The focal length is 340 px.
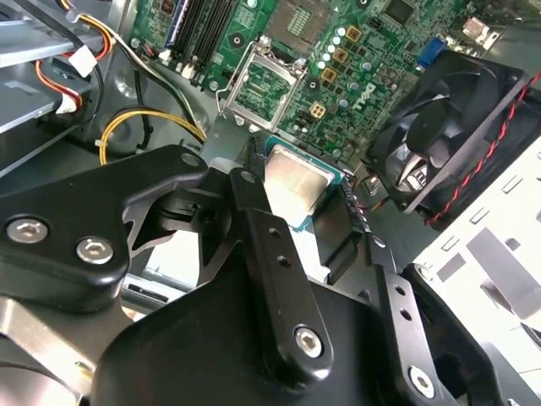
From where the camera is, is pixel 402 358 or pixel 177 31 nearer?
pixel 402 358

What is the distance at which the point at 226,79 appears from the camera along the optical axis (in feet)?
0.968

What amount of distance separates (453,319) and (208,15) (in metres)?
0.268

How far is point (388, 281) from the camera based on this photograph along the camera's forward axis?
0.098 m

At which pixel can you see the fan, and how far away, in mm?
(448, 128), 200 mm

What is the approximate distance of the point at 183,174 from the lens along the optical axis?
10.1cm

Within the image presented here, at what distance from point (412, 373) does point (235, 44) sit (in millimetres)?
276

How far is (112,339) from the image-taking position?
0.063 m

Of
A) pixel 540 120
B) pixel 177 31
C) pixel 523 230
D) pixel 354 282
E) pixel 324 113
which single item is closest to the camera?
pixel 354 282

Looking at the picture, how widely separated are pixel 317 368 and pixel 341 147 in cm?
28.6

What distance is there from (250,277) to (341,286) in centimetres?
5.1

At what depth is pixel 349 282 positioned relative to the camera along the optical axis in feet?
0.376

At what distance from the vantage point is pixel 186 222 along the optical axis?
0.354 ft

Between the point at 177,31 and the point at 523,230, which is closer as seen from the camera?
the point at 177,31

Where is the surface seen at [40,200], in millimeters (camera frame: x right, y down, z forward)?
(-48, 0, 70)

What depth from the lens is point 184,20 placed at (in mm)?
264

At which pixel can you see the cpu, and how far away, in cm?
(292, 182), 15.2 cm

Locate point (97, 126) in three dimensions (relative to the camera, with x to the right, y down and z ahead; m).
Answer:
(-0.169, -0.072, 0.327)

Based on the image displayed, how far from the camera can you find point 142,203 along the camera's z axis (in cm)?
8.8
